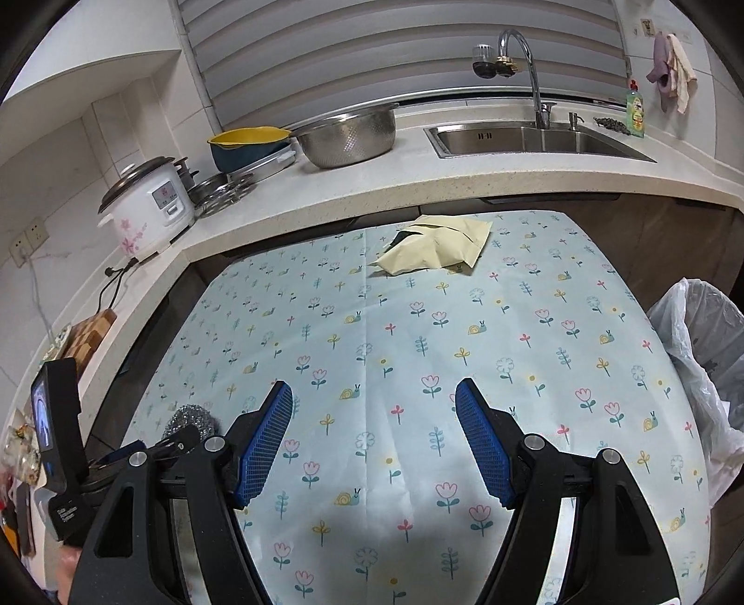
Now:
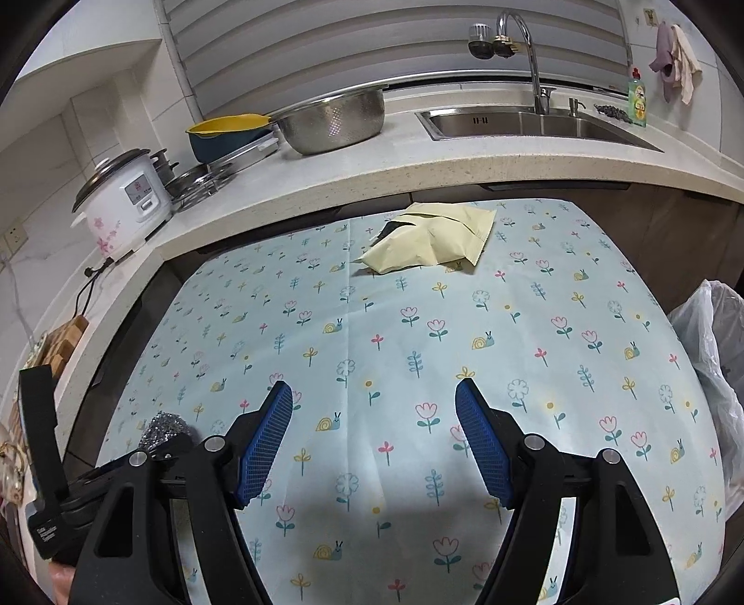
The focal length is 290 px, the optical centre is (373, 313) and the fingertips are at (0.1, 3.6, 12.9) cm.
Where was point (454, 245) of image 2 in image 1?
[455, 251]
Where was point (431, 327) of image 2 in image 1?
[435, 318]
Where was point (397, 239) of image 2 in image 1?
[407, 246]
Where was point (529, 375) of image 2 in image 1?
[515, 355]
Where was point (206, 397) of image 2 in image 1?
[239, 378]
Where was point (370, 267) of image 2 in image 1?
[384, 269]
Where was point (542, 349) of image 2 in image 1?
[527, 335]
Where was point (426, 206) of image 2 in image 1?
[431, 218]
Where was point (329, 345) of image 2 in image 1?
[349, 332]
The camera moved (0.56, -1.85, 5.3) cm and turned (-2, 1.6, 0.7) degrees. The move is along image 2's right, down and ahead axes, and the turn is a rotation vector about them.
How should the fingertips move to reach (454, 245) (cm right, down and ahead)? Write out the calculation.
Same point in image 1: (455, 251)
Lens distortion: small
Without the rotation = (455, 251) rotated by (2, -1.6, -0.7) degrees = (446, 240)
Disparity in x = 446 - 454 = -8 px, too small to triangulate
Depth by eye ≈ 27.3 cm
Right of the camera ≈ 8.0 cm
Down from the camera ≈ -6.7 cm
From the fingertips = (right, down, depth) - fingertips = (8.0, -6.7, 27.3) - (0.1, 3.6, 12.9) = (7.9, -10.3, 14.4) cm
Would the fingertips close on that exact spot? no
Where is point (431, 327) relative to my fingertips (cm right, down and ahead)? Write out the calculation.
Same point in image 1: (435, 318)
Lens distortion: small
Without the rotation = (435, 318) rotated by (2, -1.6, -0.7) degrees = (427, 307)
Disparity in y = 307 - 327 = -20 px
Pixels from centre = 307 - 313 = -6 px
Depth = (focal length * move down - pixels from centre * move ahead) / disparity = (290 * (-1.85) - (-6) * 5.3) / (-20) = (-536.5 - (-31.8)) / (-20) = -504.7 / (-20) = 25.2 cm
Right of the camera = (x - centre x) * depth / focal length = (431 - 373) * 25.2 / 290 = 5.0 cm
Down from the camera = (y - centre y) * depth / focal length = (327 - 313) * 25.2 / 290 = 1.2 cm
From the fingertips = (right, down, depth) - fingertips = (5.0, 1.2, 25.2) - (0.1, 3.6, 12.9) = (4.9, -2.4, 12.3) cm
Would the fingertips close on that exact spot? no
